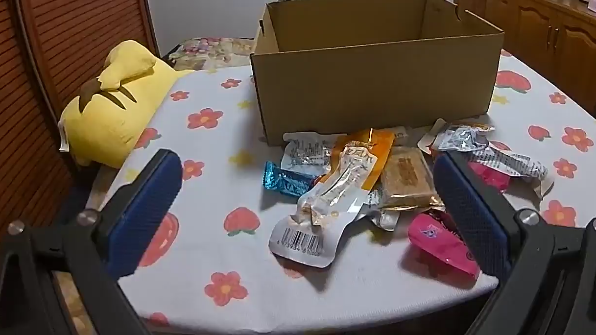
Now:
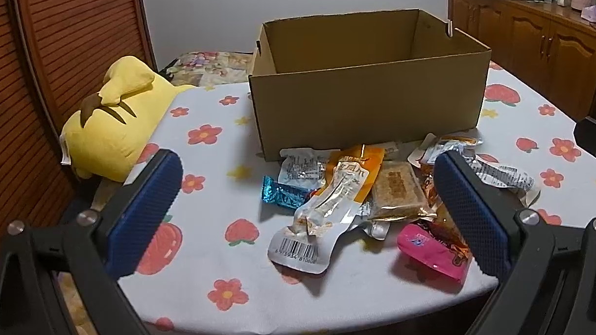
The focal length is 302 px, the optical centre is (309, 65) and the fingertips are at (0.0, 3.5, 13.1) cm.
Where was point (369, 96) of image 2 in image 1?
[378, 77]
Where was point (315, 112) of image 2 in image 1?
[321, 93]
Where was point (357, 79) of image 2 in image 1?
[364, 59]
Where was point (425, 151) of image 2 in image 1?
[436, 137]
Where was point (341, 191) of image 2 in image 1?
[348, 177]
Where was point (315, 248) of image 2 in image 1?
[319, 239]
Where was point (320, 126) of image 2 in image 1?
[325, 109]
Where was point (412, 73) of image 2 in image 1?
[422, 54]
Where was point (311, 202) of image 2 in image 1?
[315, 189]
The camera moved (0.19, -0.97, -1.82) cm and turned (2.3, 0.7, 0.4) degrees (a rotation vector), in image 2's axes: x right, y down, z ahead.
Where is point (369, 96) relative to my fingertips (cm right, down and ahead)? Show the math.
Match in image 1: (378, 77)
Lens distortion: small
With the camera's turn undone = (378, 77) rotated by (-2.3, -0.7, -0.4) degrees = (374, 89)
Disparity in y = 89 - 96 = -7 px, too small to triangulate
Estimated depth ~ 33.7 cm
Right of the camera ~ 6.8 cm
Down from the camera ~ 3.6 cm
Offset = (right, down, depth) - fingertips = (6.8, 3.6, 33.7) - (0.0, 3.5, 13.1) = (6.8, 0.1, 20.6) cm
Between the fingers? no
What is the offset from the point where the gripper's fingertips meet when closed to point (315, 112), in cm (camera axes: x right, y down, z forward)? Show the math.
Match in image 1: (321, 93)
Lens distortion: small
With the camera's turn undone = (321, 93) rotated by (-2.3, -0.7, -0.4) degrees = (318, 105)
Disparity in y = 105 - 112 = -7 px, too small to triangulate
Estimated depth ~ 34.0 cm
Right of the camera = (x - centre x) * depth / focal length = (315 - 309) * 34.0 / 302 = 0.7 cm
Down from the camera = (y - centre y) * depth / focal length = (112 - 65) * 34.0 / 302 = 5.3 cm
Offset = (right, down, depth) - fingertips = (0.7, 5.3, 34.0) - (0.0, 3.5, 13.1) = (0.7, 1.8, 20.9) cm
Between the fingers? no
